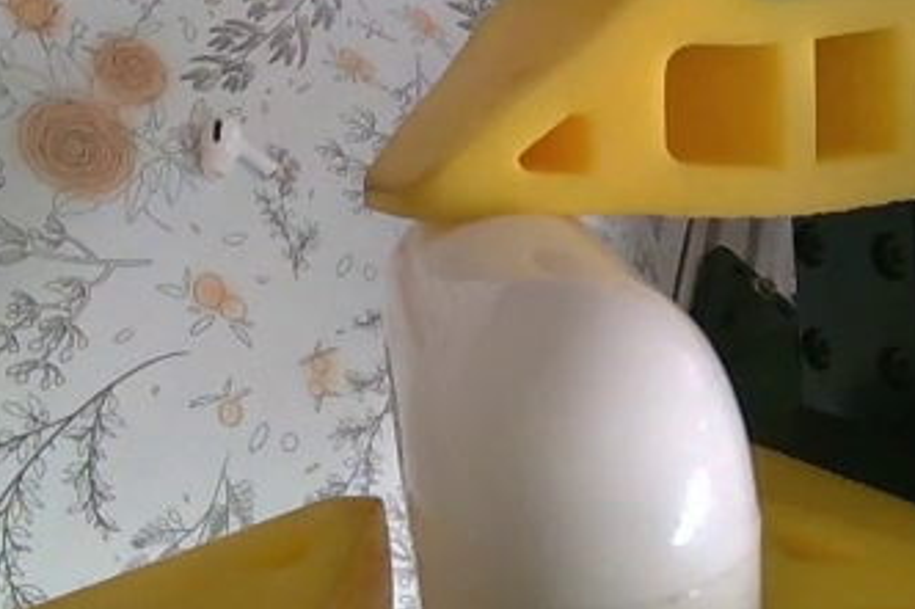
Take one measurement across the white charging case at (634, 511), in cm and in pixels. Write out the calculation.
Physical size ~ 2.2 cm
Edge pixels: (411, 534), (756, 499)
Size in pixels = sqrt((756 - 411)**2 + (534 - 499)**2) = 347 px
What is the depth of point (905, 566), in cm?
7.2
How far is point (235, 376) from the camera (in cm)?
35.3
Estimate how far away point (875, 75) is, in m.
0.095
